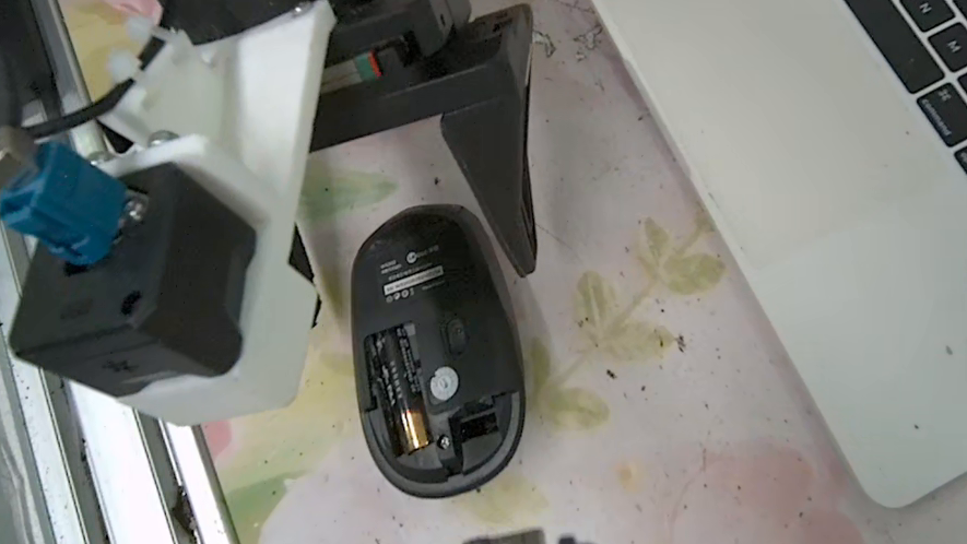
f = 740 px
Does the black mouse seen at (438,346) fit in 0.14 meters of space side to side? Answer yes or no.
yes
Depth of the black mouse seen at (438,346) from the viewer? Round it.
around 0.25 meters
